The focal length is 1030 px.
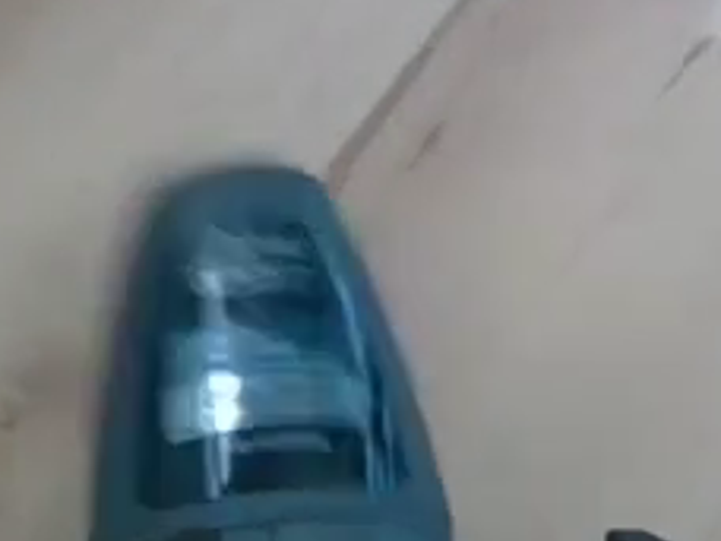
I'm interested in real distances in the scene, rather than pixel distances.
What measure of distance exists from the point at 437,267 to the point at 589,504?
0.049 m

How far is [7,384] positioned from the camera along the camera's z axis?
0.166 meters

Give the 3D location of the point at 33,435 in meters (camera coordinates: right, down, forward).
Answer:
(-0.053, 0.027, 0.162)

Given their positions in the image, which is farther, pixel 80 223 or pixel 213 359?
pixel 80 223

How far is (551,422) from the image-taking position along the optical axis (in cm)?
16.8

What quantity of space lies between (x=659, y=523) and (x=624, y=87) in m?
0.088

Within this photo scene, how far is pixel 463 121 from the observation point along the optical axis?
0.199m

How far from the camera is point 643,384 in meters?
0.173

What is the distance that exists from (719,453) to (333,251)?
7.2 centimetres

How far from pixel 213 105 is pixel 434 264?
0.173 feet

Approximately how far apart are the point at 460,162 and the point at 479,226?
0.014 m

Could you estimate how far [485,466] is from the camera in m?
0.164

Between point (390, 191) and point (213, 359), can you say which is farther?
point (390, 191)

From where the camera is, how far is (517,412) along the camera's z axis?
0.169 m

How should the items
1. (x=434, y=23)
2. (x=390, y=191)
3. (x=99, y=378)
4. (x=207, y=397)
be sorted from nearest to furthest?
(x=207, y=397), (x=99, y=378), (x=390, y=191), (x=434, y=23)

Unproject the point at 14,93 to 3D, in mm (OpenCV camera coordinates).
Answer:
(-65, -33, 197)

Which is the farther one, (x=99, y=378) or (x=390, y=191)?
(x=390, y=191)

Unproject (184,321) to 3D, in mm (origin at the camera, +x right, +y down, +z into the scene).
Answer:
(-24, 7, 139)

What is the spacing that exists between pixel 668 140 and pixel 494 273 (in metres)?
0.046

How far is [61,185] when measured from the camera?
187 mm

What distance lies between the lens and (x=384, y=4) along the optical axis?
0.699 ft

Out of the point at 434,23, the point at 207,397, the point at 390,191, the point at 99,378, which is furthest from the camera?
the point at 434,23

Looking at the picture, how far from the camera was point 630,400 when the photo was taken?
0.562 feet
